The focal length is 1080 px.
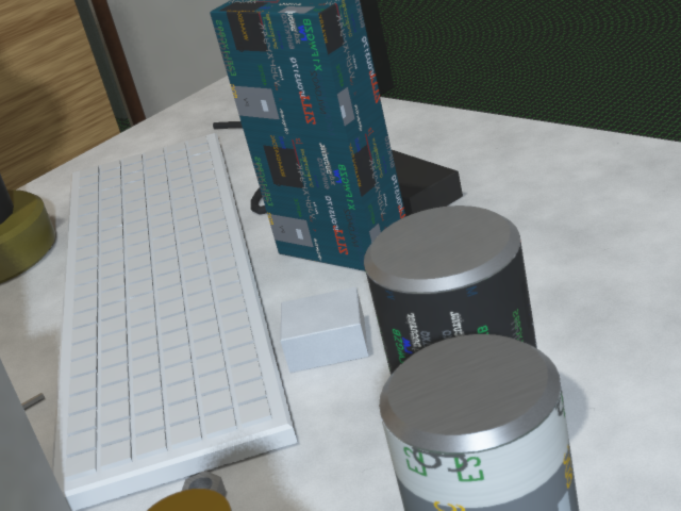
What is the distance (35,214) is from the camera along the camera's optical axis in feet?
2.705

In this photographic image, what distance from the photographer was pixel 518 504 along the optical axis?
374 mm

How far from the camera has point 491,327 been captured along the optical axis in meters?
0.486

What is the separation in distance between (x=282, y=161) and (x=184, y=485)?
9.41 inches

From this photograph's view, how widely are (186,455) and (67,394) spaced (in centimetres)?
11.1

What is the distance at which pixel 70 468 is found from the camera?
0.569 m

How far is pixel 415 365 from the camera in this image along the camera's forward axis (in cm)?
40.2

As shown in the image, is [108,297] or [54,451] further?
[108,297]

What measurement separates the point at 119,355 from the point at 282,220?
5.85 inches

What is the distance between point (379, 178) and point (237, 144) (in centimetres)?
28.7

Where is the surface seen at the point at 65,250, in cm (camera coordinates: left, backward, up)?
(21.2, -83.6, 0.4)

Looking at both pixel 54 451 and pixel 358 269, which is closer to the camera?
pixel 54 451

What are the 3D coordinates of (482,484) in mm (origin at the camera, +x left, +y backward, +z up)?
(-49, -367, -78)

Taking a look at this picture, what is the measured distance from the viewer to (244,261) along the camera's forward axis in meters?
0.729

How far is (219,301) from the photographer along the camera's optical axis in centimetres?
68.6

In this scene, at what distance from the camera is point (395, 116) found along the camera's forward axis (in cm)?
92.2
